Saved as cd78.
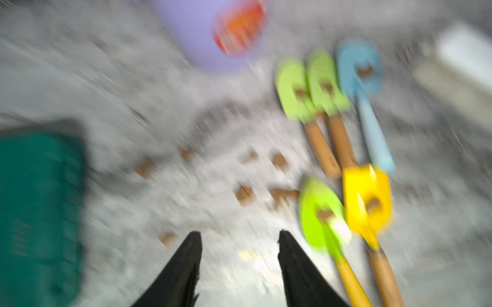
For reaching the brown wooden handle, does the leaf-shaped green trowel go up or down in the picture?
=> Up
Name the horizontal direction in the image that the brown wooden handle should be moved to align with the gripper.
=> Left
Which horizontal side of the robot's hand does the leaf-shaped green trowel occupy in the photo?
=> Right
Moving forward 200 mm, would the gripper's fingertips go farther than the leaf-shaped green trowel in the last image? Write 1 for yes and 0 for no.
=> 1
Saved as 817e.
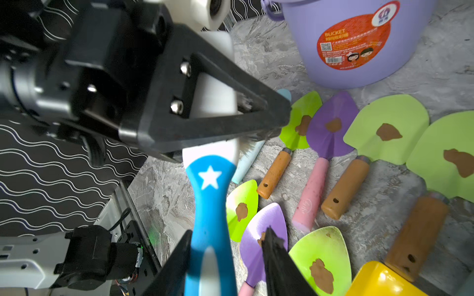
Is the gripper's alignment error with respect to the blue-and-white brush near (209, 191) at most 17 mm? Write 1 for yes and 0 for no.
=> 0
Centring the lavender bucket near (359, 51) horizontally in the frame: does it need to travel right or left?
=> Left
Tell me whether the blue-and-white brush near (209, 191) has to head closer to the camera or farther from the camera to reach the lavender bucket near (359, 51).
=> Farther
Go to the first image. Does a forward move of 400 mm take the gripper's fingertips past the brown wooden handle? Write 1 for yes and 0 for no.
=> 1
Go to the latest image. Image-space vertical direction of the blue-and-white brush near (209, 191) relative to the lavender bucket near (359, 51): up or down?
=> Down
